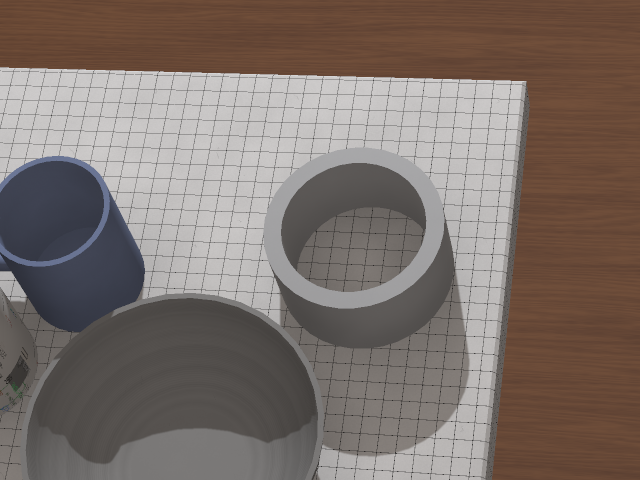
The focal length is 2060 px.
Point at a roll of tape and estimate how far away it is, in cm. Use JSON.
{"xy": [343, 193], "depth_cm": 110.8}
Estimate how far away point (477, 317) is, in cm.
108.2
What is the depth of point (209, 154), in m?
1.16
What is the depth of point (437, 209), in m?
1.06
